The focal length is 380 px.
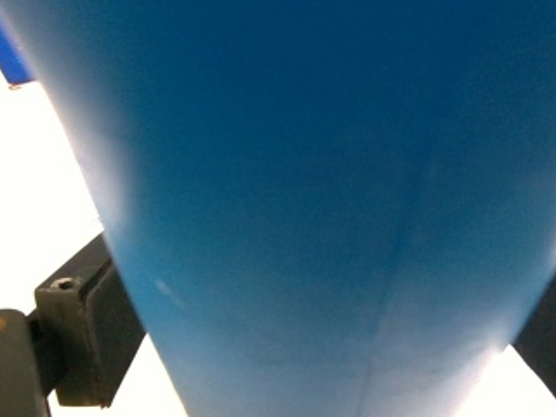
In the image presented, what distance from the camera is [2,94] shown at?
29.7cm

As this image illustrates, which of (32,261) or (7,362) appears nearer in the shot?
(7,362)

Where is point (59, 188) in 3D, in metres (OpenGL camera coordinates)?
(-0.126, 0.012, -0.218)

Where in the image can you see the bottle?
(330, 174)

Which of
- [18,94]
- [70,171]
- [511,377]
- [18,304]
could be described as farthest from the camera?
[18,94]

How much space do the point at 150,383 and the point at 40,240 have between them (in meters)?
0.101

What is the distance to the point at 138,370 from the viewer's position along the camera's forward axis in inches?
5.57

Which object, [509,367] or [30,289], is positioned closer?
[509,367]

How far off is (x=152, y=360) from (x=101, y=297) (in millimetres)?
84

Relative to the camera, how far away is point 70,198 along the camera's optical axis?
0.695ft

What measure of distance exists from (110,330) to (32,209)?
170mm

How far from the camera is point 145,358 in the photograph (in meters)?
0.141

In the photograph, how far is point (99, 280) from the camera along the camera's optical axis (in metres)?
0.070

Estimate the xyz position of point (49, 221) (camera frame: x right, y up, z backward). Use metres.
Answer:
(-0.121, -0.007, -0.200)

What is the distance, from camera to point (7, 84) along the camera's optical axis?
0.309 meters

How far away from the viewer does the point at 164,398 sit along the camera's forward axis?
5.43 inches

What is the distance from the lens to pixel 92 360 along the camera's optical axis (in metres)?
0.069

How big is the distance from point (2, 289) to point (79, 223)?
1.77 inches
